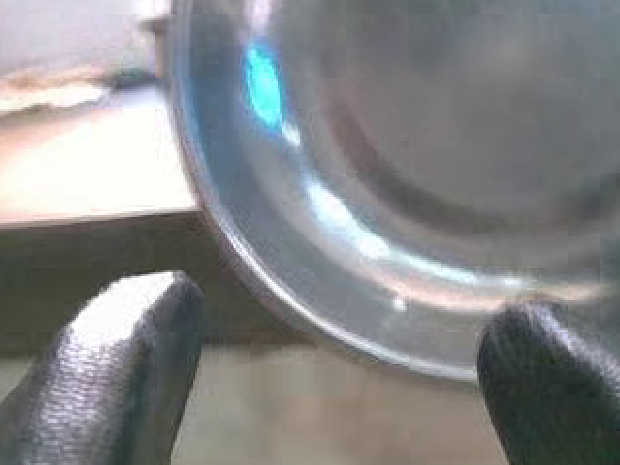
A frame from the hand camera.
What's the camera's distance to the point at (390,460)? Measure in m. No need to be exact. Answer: I'd estimate 0.54 metres.
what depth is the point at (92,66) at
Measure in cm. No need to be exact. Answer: 102 centimetres or so.
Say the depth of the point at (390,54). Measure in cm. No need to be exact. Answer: The camera is 24 centimetres from the point at (390,54).
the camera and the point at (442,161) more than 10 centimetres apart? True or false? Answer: True.
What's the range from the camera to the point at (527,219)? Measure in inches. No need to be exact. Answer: The depth is 9 inches.
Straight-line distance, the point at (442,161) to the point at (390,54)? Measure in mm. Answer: About 36 millimetres.
